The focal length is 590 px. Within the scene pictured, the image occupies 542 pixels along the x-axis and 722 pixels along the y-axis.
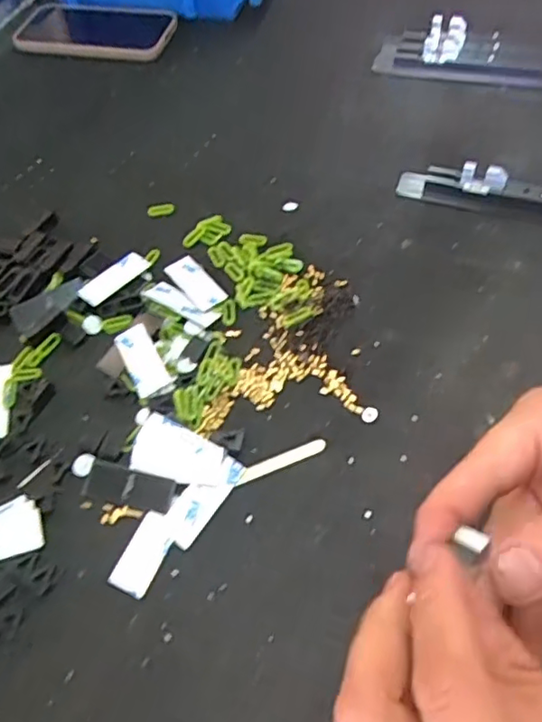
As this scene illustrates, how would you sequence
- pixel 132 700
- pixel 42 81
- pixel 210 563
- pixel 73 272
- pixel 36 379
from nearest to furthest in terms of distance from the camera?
pixel 132 700
pixel 210 563
pixel 36 379
pixel 73 272
pixel 42 81

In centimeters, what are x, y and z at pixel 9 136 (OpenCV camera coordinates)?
(-23.0, -19.7, 49.0)

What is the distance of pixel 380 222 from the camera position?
1.353 feet

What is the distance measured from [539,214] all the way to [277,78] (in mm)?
273

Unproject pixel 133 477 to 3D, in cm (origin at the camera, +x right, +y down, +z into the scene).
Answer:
(-7.5, 6.3, 32.0)

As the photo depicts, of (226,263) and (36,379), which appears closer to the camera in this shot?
(36,379)

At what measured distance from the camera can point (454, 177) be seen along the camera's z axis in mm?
417

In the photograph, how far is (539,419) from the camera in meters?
0.247

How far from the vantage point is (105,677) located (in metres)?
0.275

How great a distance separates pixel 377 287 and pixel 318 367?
77 mm

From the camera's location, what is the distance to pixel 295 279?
391mm

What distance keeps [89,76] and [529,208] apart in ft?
1.306

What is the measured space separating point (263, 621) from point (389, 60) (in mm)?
464

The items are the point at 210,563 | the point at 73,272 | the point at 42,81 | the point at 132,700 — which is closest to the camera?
the point at 132,700

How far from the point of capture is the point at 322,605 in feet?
0.951

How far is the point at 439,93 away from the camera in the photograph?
507mm

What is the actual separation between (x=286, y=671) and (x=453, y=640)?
117 mm

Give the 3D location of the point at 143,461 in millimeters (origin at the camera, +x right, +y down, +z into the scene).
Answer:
(-71, 55, 323)

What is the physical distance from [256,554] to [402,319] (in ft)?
0.557

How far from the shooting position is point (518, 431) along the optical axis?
24.7 centimetres

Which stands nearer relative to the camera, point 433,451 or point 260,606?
point 260,606

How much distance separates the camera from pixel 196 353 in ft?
1.189

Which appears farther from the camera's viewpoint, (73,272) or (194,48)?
(194,48)
